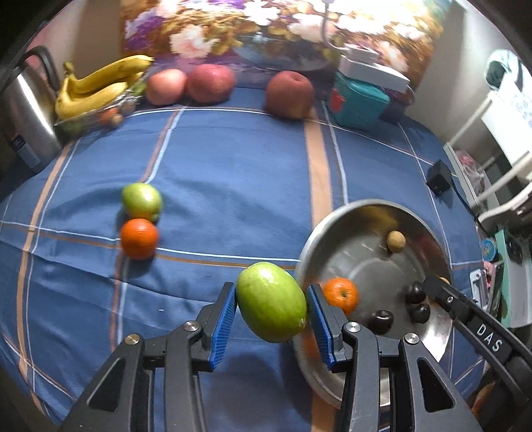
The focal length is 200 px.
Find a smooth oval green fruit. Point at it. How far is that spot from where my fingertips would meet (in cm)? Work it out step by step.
Where the fingertips would meet: pixel (268, 286), depth ≈ 13.1 cm
Smooth oval green fruit: pixel (272, 303), depth ≈ 9.8 cm
Ahead = object depth − fingertip depth = 9.8 − 13.1 = -3.3 cm
Right of the fingertips ≈ 0.2 cm
Down from the fingertips ≈ 0.0 cm
Distance = √(ahead² + right² + down²) = √((-3.3)² + 0.2² + 0.0²) = 3.3 cm
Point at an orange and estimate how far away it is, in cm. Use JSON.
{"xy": [139, 234], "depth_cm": 15.2}
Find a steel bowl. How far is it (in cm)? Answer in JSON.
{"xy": [346, 245], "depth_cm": 21.0}
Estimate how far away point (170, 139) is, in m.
0.231
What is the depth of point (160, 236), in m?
0.185
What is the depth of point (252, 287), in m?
0.102
